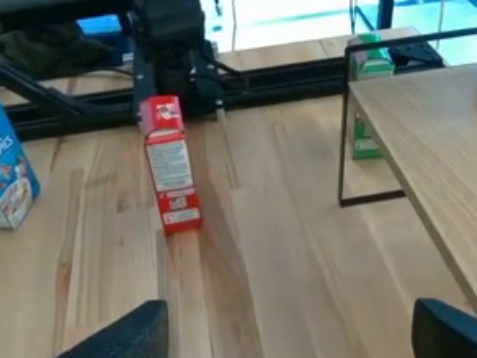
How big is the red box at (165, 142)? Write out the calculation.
Real size ≈ 14.0 cm
Opposite edges: (156, 96), (182, 229)
Apparent size = √((182 - 156)² + (229 - 96)²) = 136 px
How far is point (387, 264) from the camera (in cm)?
52.0
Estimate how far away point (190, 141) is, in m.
0.701
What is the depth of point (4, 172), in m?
0.574
